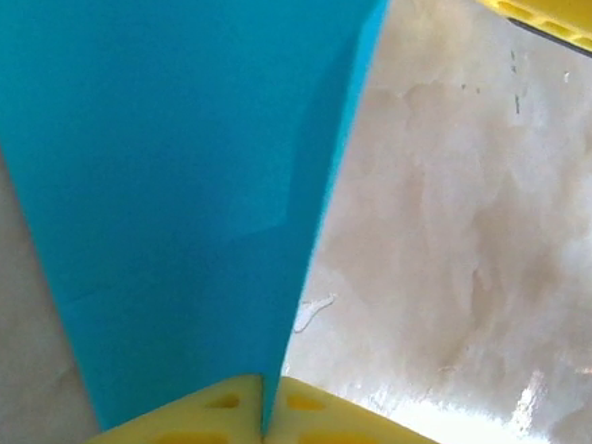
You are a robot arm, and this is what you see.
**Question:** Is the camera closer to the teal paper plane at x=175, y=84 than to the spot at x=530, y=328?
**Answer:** Yes.

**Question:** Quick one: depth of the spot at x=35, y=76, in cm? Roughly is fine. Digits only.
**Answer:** 8

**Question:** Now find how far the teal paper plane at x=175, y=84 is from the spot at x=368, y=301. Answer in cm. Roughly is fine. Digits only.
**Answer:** 8

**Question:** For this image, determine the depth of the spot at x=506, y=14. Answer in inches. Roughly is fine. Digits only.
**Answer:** 6

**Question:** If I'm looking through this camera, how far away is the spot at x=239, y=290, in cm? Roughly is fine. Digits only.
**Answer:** 11

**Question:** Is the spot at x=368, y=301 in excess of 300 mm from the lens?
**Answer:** No.

